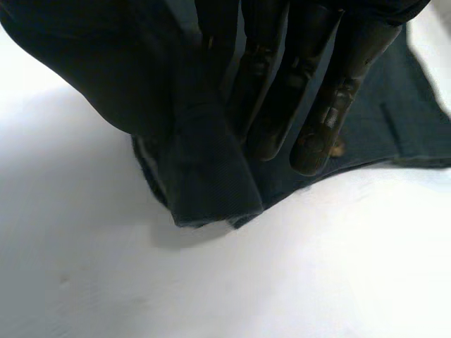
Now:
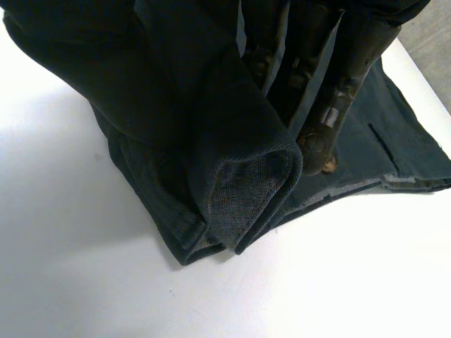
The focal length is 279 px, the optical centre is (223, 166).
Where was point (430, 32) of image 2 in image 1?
out of view
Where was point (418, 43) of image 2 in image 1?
out of view
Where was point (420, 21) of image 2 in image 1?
out of view
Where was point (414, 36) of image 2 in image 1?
out of view
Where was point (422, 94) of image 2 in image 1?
out of view
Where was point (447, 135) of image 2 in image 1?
out of view
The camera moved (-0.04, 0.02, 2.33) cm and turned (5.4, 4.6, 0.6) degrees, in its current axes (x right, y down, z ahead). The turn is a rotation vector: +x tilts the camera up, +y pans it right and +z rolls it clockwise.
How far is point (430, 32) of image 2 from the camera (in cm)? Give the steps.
Same point in image 1: out of view, so can't triangulate
Estimated depth ≈ 60.1 cm
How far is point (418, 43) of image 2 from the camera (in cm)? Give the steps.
Same point in image 1: out of view, so can't triangulate
Estimated depth ≈ 62.0 cm
